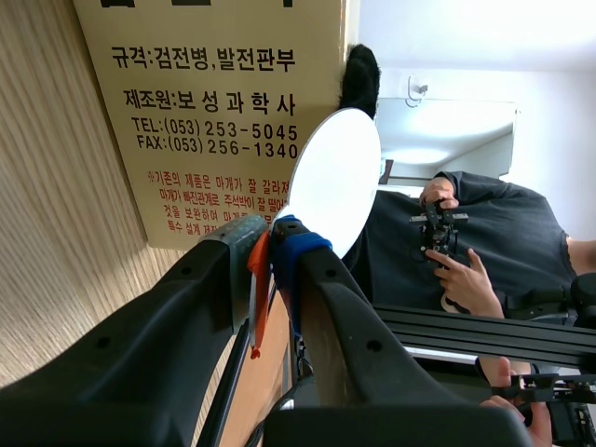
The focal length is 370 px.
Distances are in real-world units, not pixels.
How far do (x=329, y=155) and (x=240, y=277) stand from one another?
0.064 meters

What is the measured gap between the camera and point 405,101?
249.3 cm

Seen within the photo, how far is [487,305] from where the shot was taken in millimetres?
778

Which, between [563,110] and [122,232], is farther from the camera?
[563,110]

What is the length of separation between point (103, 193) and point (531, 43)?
2507 mm

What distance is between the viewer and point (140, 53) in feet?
0.449

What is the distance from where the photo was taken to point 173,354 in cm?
7.0

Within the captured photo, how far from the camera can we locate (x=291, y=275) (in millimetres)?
92

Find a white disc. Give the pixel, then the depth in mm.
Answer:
(335, 182), 151 mm

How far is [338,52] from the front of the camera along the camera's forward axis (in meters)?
0.124

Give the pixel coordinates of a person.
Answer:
(466,233)

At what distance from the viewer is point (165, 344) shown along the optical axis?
0.221ft

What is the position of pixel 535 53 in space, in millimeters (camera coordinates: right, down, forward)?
(1365, -990, 2122)

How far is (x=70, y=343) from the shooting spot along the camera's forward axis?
0.494 feet

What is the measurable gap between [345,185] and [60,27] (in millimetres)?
122

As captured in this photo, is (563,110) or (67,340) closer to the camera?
(67,340)

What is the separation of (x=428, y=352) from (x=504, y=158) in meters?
2.109

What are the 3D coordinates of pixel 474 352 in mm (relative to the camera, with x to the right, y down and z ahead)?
(352, 271, 746)

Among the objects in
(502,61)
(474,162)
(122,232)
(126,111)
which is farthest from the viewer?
(474,162)
